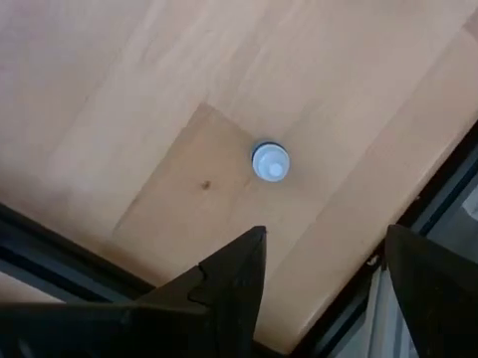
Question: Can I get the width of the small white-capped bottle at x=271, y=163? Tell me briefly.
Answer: Width-wise, the small white-capped bottle at x=271, y=163 comes in at 1.9cm.

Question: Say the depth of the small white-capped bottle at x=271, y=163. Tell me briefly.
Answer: In this image, the depth of the small white-capped bottle at x=271, y=163 is roughly 15.5cm.

